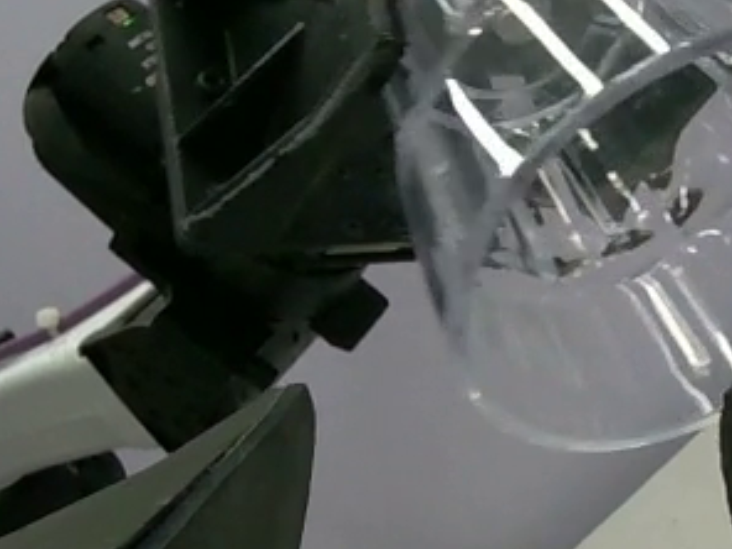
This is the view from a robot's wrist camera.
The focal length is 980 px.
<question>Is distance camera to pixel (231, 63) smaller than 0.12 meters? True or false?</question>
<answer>false</answer>
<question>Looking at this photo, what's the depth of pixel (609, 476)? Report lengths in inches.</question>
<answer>36.1 inches</answer>
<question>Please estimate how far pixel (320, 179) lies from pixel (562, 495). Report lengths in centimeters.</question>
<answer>77.8 centimeters</answer>
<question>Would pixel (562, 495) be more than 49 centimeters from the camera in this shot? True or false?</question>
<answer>true</answer>
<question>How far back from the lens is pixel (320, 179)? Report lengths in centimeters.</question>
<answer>19.6 centimeters</answer>
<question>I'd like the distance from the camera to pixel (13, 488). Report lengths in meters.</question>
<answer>0.526 meters</answer>
